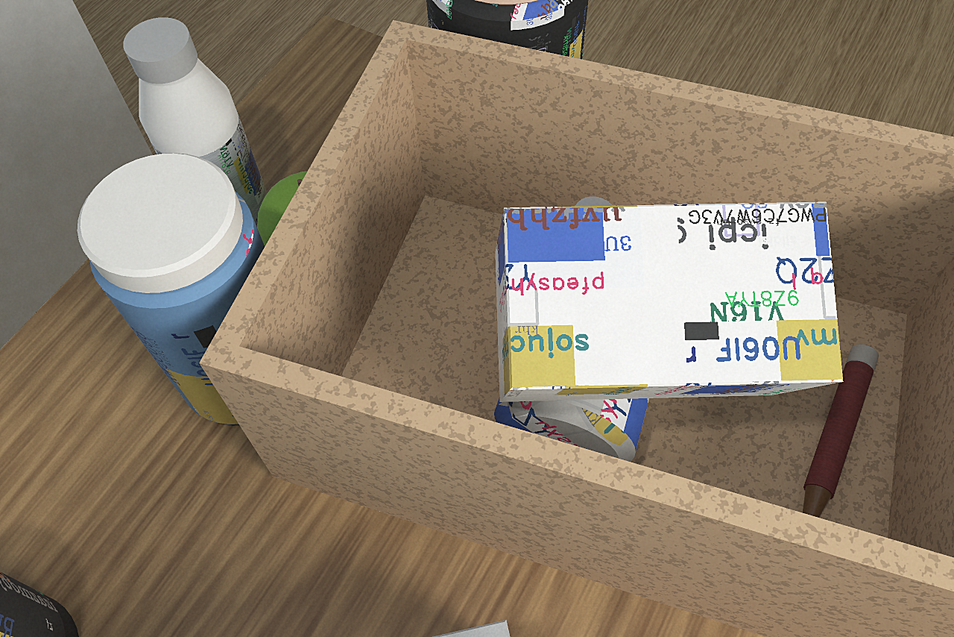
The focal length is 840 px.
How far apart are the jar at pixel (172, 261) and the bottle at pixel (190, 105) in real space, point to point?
11.7cm
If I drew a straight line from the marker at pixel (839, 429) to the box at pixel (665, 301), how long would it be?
16.4cm
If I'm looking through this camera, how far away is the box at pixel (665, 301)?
30.0cm
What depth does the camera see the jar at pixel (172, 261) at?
32.1cm
